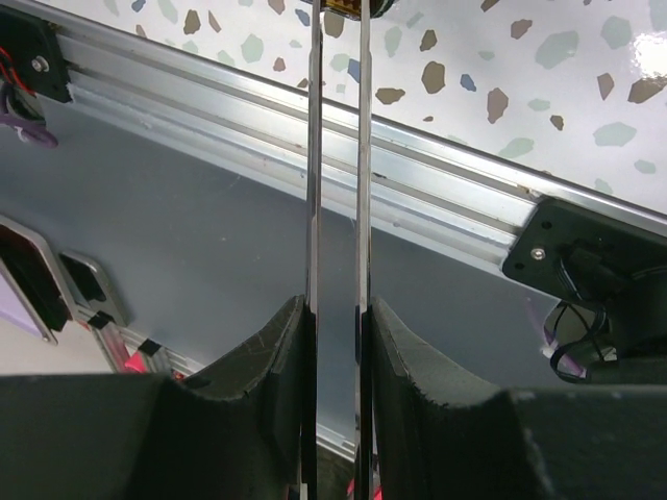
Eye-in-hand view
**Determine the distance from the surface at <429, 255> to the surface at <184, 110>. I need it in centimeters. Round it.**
approx. 24 cm

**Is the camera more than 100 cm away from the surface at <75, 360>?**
no

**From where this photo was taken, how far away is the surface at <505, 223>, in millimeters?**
approx. 289 mm

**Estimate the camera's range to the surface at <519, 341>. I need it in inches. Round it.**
approx. 14 in

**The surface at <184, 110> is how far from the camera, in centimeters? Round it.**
approx. 34 cm

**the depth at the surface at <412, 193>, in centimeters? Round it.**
approx. 30 cm

